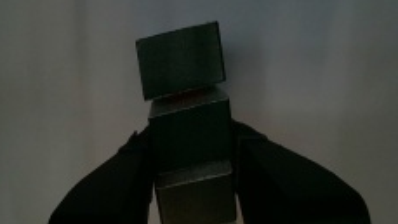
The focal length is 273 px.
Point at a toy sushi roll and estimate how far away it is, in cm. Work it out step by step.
Position in the image: (181, 62)
Edge pixels: (139, 69), (221, 52)
Span in pixels = √((221 − 139)² + (69 − 52)²) = 84 px
Actual span ≈ 3.5 cm
Distance from the camera = focal length × actual span ÷ span in pixels = 273 × 3.5 ÷ 84 = 11.4 cm
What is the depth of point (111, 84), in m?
0.194
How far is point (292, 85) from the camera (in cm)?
17.8
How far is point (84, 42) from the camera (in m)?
0.193
